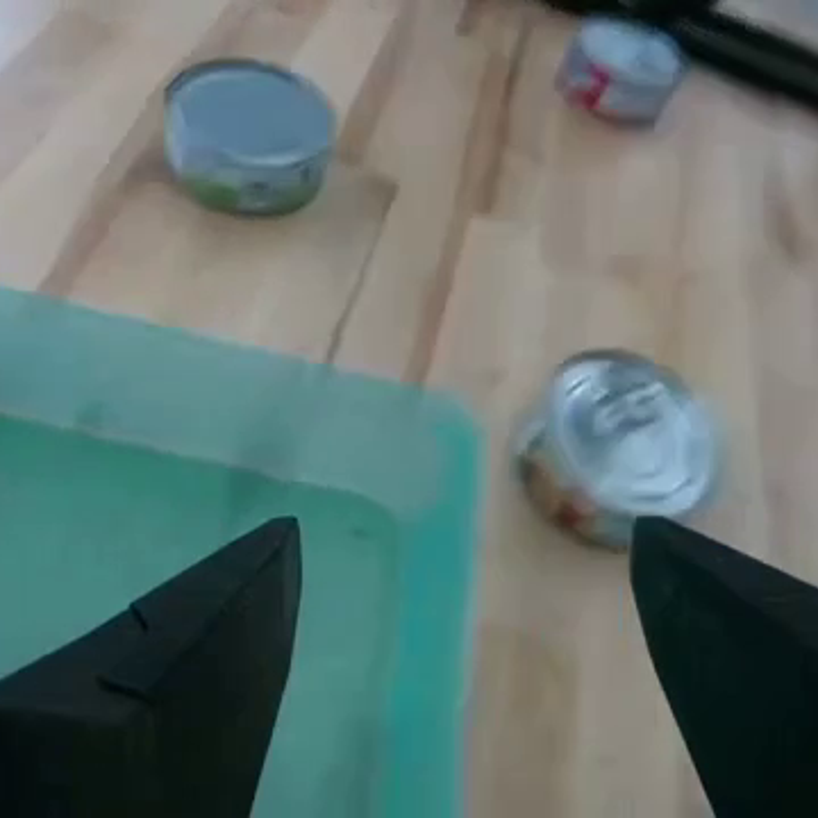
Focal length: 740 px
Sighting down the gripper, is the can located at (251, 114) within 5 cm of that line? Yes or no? No
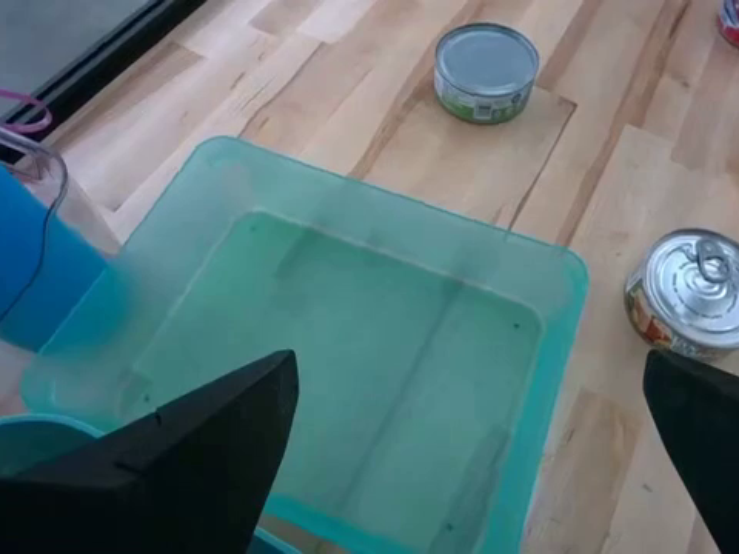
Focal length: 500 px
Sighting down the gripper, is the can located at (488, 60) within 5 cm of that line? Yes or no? No
